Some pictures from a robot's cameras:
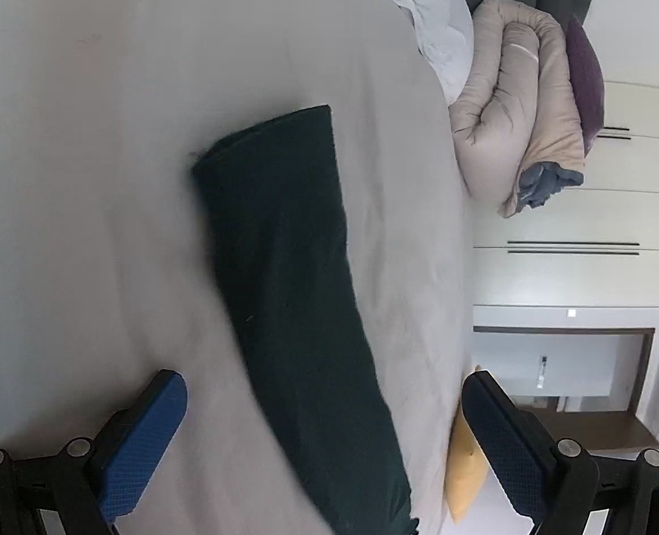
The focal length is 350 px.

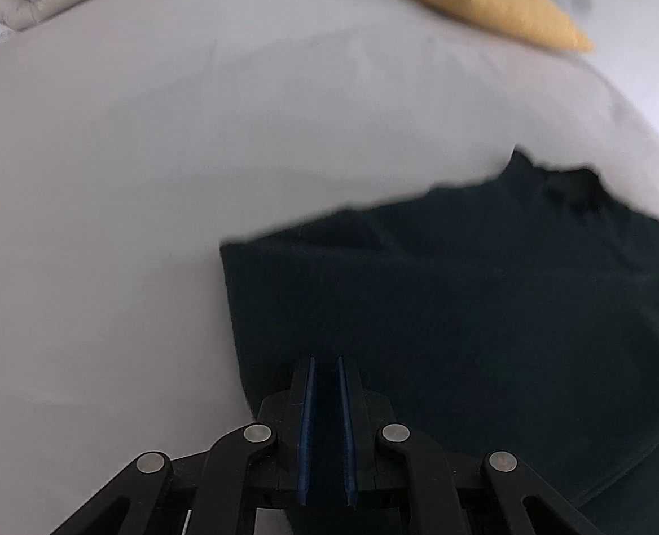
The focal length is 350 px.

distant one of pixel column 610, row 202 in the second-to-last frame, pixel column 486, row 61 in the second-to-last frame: pixel column 610, row 202 in the second-to-last frame
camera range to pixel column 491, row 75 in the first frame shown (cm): 87
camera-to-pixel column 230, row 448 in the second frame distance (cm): 6
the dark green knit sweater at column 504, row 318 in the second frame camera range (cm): 14
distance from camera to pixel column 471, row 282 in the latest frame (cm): 15
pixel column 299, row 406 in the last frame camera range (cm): 8
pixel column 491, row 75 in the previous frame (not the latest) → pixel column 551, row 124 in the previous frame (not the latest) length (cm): 24
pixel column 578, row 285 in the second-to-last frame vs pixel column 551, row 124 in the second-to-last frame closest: pixel column 551, row 124 in the second-to-last frame
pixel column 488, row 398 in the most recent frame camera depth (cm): 13
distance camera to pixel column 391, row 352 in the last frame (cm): 13
